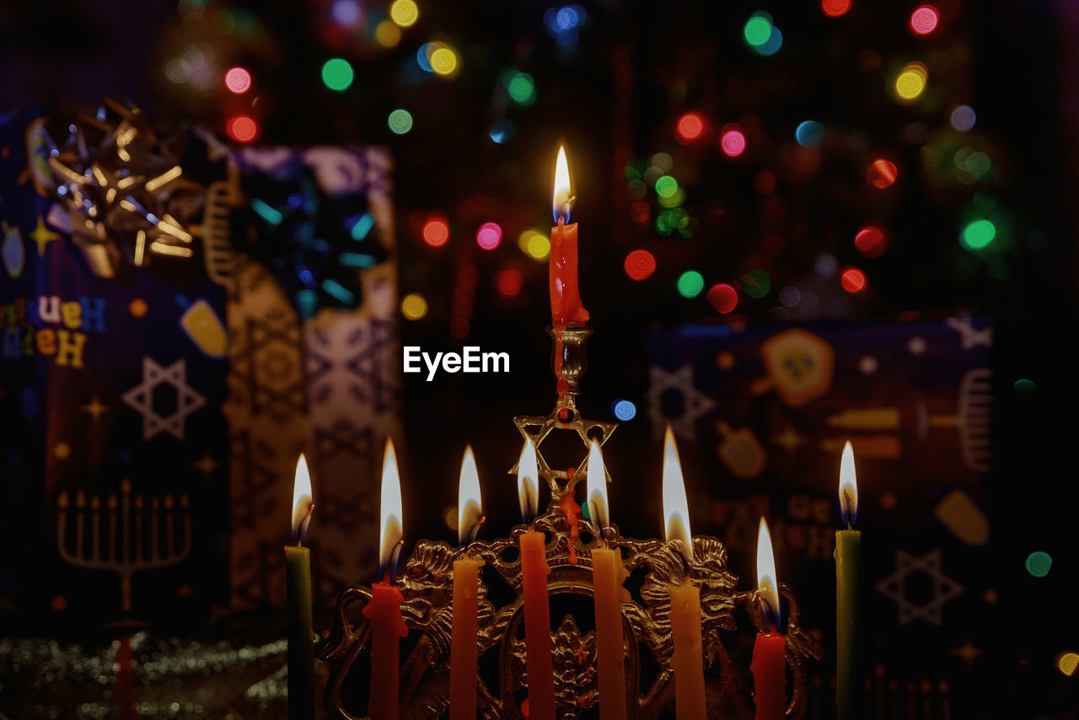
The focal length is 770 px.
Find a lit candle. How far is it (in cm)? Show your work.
Location: (563, 255)
Opposite edges: (559, 147), (567, 324)
Apparent size = sqrt((567 - 559)^2 + (324 - 147)^2) = 177 px
Real size: about 5.3 cm
Distance = focal length * real size / apparent size = 770 * 5.3 / 177 = 23.1 cm
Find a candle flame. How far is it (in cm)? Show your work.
Location: (389, 511)
Opposite edges: (389, 573), (392, 439)
Apparent size = sqrt((392 - 389)^2 + (573 - 439)^2) = 134 px
Real size: about 3.8 cm
Distance = focal length * real size / apparent size = 770 * 3.8 / 134 = 21.8 cm
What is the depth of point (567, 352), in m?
0.244
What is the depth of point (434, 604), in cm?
25.2
